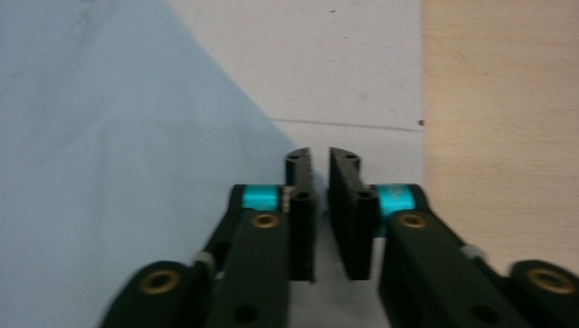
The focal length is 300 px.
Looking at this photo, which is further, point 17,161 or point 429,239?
point 17,161

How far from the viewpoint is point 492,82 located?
0.15 meters

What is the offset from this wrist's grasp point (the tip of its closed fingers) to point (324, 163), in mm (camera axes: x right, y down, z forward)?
(5, -7, 9)

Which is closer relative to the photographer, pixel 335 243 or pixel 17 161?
pixel 335 243

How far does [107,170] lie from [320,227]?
0.338 ft

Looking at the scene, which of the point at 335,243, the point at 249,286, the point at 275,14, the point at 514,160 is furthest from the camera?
the point at 275,14

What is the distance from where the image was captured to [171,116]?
147mm

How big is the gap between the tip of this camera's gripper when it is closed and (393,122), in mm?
47

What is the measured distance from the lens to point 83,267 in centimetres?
11.5

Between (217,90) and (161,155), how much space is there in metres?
0.04

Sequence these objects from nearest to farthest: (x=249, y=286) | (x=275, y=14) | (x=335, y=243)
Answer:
(x=249, y=286) → (x=335, y=243) → (x=275, y=14)

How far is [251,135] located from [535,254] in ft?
0.39

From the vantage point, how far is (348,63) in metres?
0.15

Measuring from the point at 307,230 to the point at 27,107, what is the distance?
17.4 centimetres

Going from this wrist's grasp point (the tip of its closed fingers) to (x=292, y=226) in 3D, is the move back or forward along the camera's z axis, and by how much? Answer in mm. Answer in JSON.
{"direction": "back", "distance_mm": 34}

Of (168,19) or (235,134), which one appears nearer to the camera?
(235,134)

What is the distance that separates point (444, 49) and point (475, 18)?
35 mm

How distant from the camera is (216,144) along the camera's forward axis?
0.441 ft

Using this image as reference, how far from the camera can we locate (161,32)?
182mm

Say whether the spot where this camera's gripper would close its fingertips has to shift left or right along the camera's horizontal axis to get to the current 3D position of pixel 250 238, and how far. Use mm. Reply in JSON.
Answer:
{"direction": "left", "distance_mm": 17}

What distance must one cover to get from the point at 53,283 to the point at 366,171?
0.427 ft

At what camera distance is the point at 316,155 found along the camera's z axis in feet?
0.41

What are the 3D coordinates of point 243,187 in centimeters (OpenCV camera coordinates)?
(-1.3, 0.7, 8.6)

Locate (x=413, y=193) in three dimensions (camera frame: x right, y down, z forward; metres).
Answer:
(0.034, 0.008, 0.081)

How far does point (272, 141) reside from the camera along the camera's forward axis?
5.11 inches

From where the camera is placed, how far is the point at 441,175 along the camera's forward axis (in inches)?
4.93

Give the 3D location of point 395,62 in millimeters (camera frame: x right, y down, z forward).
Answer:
(52, -49, 145)
